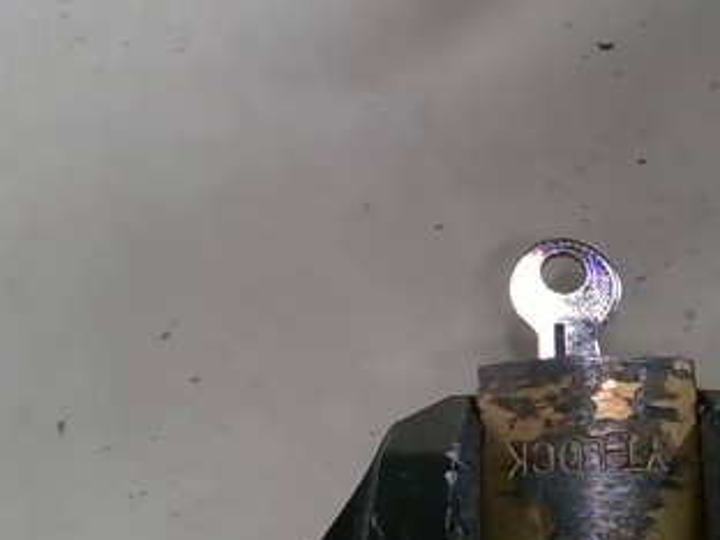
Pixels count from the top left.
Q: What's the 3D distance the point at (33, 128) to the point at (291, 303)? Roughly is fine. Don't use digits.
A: forty-seven millimetres
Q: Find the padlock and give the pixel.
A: (589, 469)
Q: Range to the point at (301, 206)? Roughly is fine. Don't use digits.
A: one hundred nineteen millimetres
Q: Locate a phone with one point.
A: no phone visible
